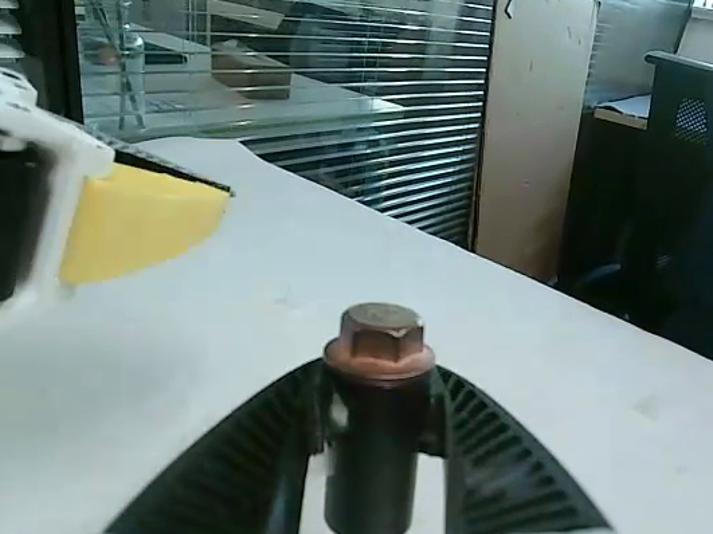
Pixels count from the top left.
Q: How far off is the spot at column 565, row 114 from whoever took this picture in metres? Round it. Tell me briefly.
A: Its depth is about 1.25 metres.
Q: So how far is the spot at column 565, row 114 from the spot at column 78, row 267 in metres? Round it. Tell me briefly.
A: Approximately 1.26 metres.
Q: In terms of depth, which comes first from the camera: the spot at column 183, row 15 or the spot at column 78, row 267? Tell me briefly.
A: The spot at column 78, row 267, I think.
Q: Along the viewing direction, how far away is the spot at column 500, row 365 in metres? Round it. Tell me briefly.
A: Looks like 0.39 metres.
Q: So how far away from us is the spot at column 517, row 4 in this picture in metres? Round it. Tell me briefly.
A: Its depth is about 1.04 metres.
